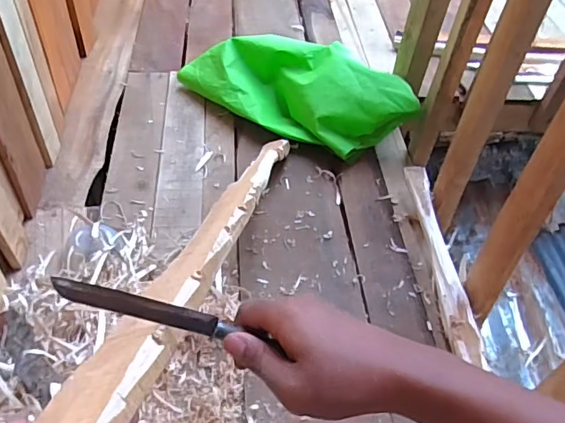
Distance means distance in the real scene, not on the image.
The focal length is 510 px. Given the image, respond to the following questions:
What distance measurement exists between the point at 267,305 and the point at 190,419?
37.7 centimetres

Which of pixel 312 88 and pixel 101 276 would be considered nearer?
pixel 101 276

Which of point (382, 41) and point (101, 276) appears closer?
point (101, 276)

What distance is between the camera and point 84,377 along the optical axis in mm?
312

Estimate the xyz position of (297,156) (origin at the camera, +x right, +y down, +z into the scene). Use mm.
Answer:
(29, -111, 1018)

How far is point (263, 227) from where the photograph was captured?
89.3 cm

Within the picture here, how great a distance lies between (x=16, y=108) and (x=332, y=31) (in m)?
0.886

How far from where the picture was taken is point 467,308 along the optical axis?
76.7 centimetres

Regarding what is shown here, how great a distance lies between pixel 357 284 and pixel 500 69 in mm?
393

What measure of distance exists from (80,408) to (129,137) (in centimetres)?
81.0

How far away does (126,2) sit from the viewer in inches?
54.08

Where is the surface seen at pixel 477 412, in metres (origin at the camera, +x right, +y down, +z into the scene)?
(0.110, 0.114, 0.288)

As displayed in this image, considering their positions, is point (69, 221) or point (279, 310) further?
point (69, 221)

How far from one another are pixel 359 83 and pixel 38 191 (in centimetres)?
61.8

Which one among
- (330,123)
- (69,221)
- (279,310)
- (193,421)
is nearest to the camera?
(279,310)

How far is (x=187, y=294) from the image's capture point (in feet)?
1.321

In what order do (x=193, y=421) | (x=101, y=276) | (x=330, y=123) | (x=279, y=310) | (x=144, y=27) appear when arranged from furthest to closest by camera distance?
(x=144, y=27), (x=330, y=123), (x=101, y=276), (x=193, y=421), (x=279, y=310)

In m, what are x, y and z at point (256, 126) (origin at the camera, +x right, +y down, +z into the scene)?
(-0.054, -0.176, 1.052)

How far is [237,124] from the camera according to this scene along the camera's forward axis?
1.058 metres

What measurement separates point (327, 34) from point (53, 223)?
2.905ft

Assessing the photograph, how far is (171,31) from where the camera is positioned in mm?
1305

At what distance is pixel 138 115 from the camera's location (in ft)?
3.511

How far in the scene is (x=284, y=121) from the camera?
1036mm
